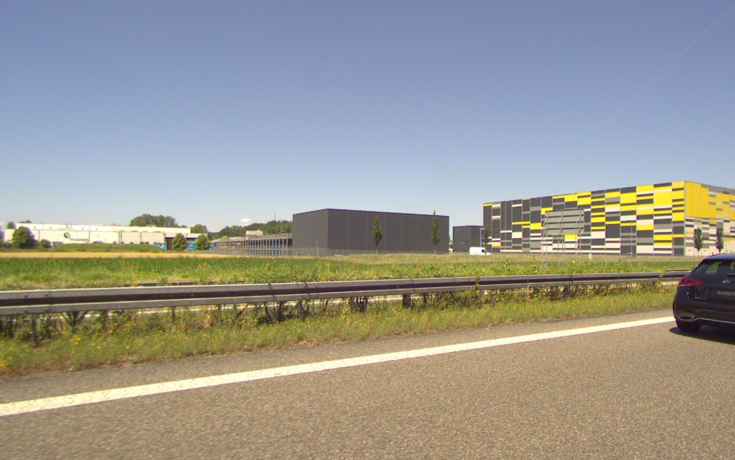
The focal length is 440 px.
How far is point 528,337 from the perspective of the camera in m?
6.95

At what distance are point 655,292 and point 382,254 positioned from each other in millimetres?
68379

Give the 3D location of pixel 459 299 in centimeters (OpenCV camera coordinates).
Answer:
(215, 158, 1029)

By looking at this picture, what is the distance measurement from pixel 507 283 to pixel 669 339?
3927 millimetres

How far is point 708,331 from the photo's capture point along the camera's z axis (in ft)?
18.4

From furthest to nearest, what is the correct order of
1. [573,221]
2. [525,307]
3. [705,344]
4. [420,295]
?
[573,221] → [420,295] → [525,307] → [705,344]

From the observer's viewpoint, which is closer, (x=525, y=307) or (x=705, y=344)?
(x=705, y=344)

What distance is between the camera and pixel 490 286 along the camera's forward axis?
36.1ft

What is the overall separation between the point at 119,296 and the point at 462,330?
533cm

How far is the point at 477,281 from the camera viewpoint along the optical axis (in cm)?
1018

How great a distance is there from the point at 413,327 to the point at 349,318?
1.16 metres

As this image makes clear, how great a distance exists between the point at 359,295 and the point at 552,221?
43.7 metres

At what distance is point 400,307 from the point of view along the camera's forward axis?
873cm

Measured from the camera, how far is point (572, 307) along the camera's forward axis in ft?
32.9

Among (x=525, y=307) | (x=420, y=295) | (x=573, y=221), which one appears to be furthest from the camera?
(x=573, y=221)

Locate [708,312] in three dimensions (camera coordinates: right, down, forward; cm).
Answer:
(430, 101, 564)

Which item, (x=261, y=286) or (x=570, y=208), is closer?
(x=261, y=286)

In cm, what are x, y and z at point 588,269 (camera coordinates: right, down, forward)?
(622, 108, 1251)

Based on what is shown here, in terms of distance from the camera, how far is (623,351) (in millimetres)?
6197

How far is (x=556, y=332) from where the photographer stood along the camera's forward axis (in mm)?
7319

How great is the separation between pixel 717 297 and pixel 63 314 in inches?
349

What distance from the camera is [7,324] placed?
5894 millimetres

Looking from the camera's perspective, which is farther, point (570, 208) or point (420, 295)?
point (570, 208)
